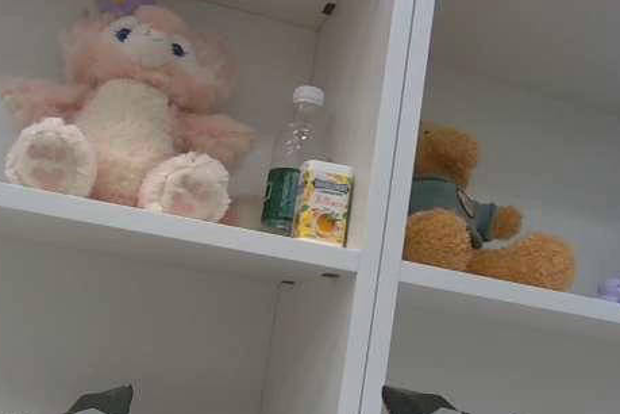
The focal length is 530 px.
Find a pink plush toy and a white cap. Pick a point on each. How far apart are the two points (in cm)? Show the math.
Pink plush toy: at (128, 134), depth: about 50.2 cm
White cap: at (307, 94), depth: about 54.9 cm
Difference across the image: about 18.4 cm
Depth difference = 54.9 - 50.2 = 4.7 cm
Straight-line distance = sqrt(difference across the image^2 + depth difference^2) = sqrt(18.4^2 + 4.7^2) = 19.0 cm
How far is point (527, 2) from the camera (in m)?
0.58
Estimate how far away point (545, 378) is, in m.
0.74
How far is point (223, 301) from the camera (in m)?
0.65
